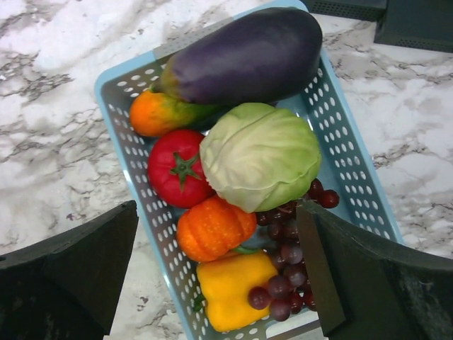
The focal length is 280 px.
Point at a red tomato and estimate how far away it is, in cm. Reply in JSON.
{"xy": [177, 177], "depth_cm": 26.7}
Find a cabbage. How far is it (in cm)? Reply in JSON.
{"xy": [260, 154], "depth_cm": 20.3}
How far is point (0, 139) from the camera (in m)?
0.345
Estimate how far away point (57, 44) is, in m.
0.344
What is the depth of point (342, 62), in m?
0.330
